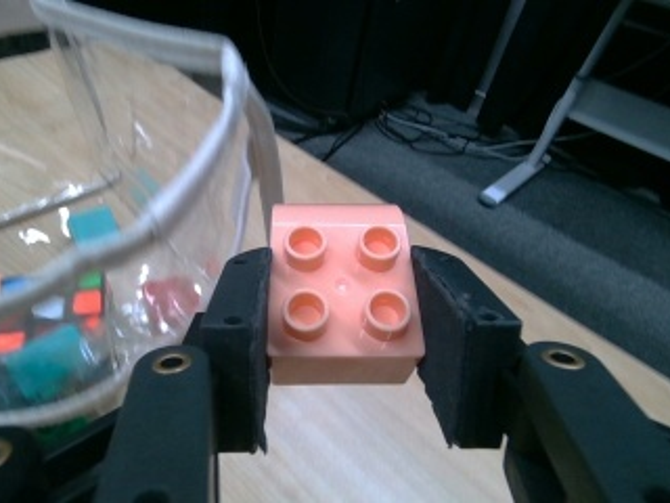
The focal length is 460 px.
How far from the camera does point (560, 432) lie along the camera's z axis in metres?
0.058

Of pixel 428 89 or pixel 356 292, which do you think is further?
pixel 428 89

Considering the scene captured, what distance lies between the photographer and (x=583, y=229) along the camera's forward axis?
1613mm

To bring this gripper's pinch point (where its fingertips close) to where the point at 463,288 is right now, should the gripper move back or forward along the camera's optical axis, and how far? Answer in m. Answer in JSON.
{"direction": "back", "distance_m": 0.028}

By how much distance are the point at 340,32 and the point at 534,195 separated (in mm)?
902

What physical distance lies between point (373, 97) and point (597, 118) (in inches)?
30.73

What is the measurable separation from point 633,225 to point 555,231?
1.119ft

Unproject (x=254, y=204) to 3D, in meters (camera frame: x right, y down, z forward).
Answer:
(-0.076, -0.044, 0.424)

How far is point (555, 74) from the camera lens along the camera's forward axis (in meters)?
1.774

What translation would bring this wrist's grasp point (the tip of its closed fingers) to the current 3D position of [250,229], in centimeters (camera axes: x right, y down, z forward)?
(-7.6, -2.6, 28.5)

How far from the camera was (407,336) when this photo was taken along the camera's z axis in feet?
0.308

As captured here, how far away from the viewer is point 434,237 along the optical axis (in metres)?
0.435

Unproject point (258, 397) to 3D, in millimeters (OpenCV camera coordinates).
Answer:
(-13, 24, 75)

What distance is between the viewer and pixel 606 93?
1.584 m

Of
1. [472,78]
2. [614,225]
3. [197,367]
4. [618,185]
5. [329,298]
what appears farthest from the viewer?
[472,78]

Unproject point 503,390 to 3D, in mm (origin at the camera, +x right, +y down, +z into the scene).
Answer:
(27, 22, 75)

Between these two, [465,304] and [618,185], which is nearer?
[465,304]

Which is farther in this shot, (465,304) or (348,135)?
(348,135)

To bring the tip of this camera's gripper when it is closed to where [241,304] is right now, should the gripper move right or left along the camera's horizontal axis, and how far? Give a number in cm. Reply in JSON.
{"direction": "left", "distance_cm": 1.7}

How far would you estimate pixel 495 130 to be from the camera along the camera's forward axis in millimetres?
1964

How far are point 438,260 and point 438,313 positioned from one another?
1.5 cm

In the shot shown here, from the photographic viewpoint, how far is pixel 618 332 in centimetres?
129.4

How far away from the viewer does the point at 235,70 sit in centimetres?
15.1

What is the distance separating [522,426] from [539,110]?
2050 mm

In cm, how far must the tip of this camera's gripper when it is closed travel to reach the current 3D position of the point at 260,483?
19.0

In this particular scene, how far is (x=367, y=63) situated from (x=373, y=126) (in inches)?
12.91

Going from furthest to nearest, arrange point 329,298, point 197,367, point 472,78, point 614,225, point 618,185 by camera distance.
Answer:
point 472,78
point 618,185
point 614,225
point 329,298
point 197,367
